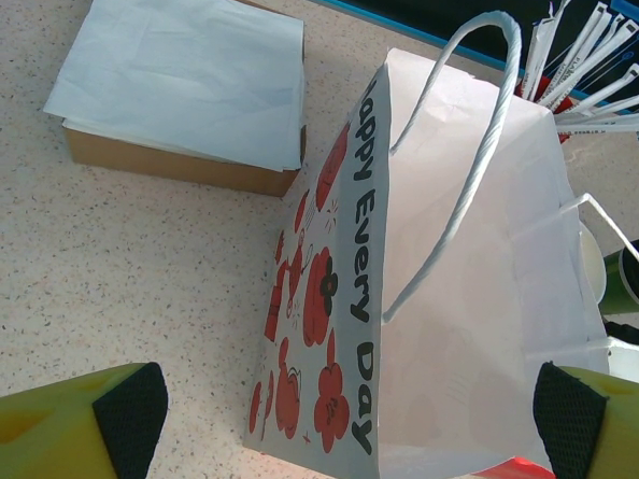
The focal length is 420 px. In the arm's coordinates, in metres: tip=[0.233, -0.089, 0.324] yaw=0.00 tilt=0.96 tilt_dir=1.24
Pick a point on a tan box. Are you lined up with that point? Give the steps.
Tan box: pixel (91, 150)
Where the gripper would land, going straight down: (198, 406)
Gap right in the picture ≈ -0.124 m
Gap up in the picture ≈ 0.207 m
Picture right, in the arm's axes = (cos(yaw), sin(yaw)) = (cos(0.00), sin(0.00)) = (1.000, 0.000)
Picture up, in the arm's axes = (-sin(yaw), cos(yaw)) = (0.000, 1.000)
Move = gap right × picture right + gap up × picture up = -0.124 × (1.000, 0.000) + 0.207 × (0.000, 1.000) = (-0.124, 0.207) m
Goal = tip + move = (0.233, -0.089) + (-0.124, 0.207) = (0.109, 0.118) m
Length of the move = √((-0.124)² + 0.207²) = 0.241 m
Lined up (within 0.02 m)? 0.241 ≥ 0.02, so no
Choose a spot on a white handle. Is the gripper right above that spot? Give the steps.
White handle: pixel (613, 341)
Where the gripper would land, going straight down: (198, 406)
Gap right in the picture ≈ 0.163 m
Gap up in the picture ≈ 0.028 m
Picture right, in the arm's axes = (cos(yaw), sin(yaw)) = (cos(0.00), sin(0.00)) = (1.000, 0.000)
Picture up, in the arm's axes = (-sin(yaw), cos(yaw)) = (0.000, 1.000)
Move = gap right × picture right + gap up × picture up = 0.163 × (1.000, 0.000) + 0.028 × (0.000, 1.000) = (0.163, 0.028) m
Goal = tip + move = (0.233, -0.089) + (0.163, 0.028) = (0.396, -0.061) m
Length of the move = √(0.163² + 0.028²) = 0.165 m
Lined up (within 0.02 m)? 0.165 ≥ 0.02, so no
